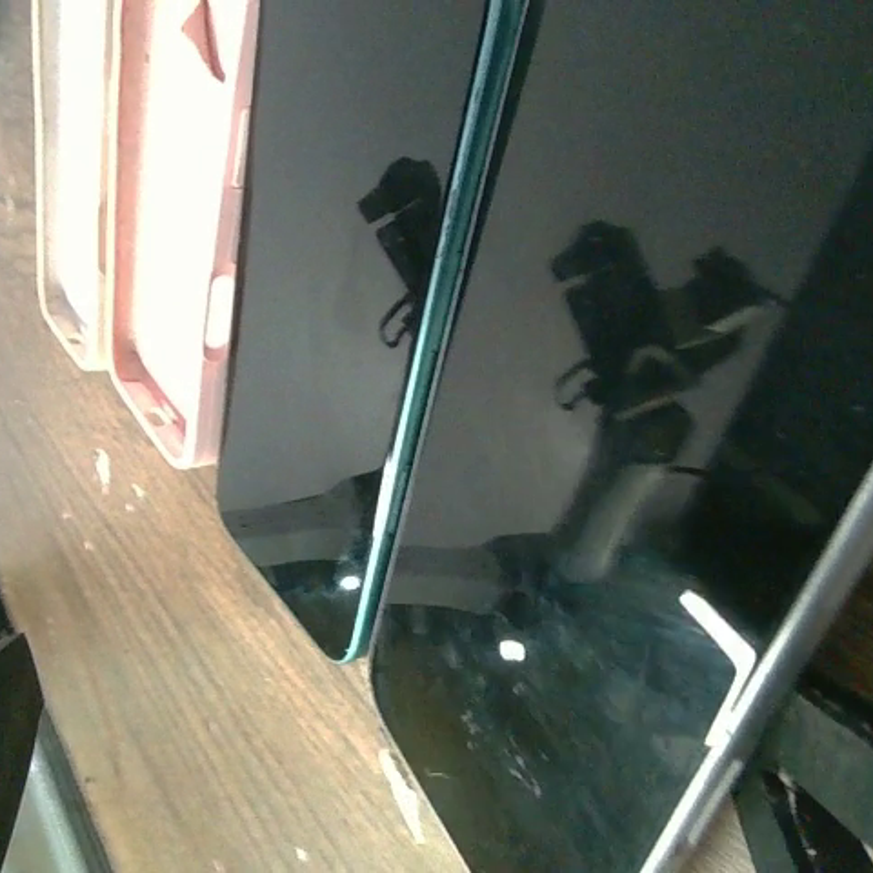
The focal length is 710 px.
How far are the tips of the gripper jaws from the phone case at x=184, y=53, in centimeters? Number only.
17.4
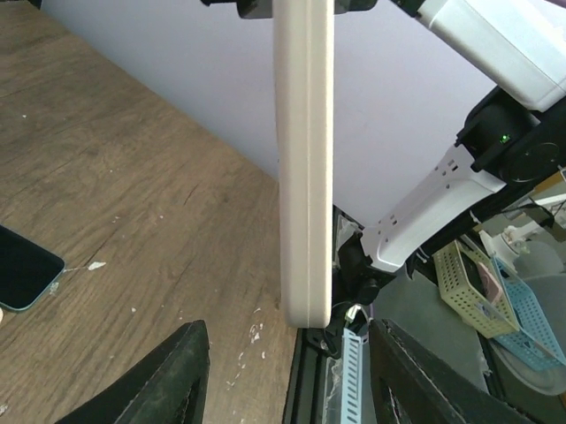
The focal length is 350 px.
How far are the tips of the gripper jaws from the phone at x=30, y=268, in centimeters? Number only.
37.4
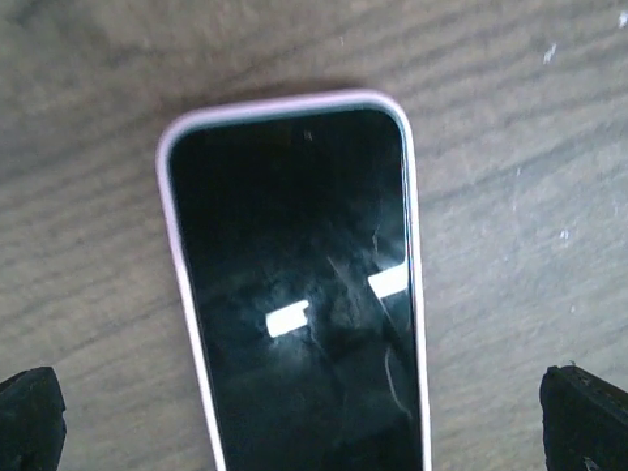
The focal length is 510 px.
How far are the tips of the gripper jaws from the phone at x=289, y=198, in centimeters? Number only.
7.3
